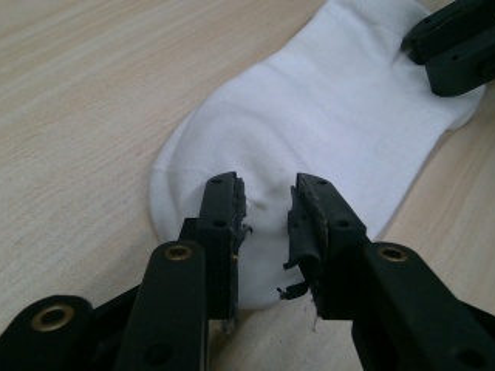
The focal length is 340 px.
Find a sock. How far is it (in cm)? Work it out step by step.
Pixel: (313, 116)
Edge pixels: (249, 69), (379, 230)
Span in the image = √((379 − 249)² + (230 − 69)²) = 207 px
Actual span ≈ 8.2 cm
Depth = focal length × actual span ÷ span in the image = 340 × 8.2 ÷ 207 = 13.5 cm
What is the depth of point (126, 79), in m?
0.137
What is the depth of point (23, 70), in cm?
12.7
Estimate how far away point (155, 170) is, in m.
0.116
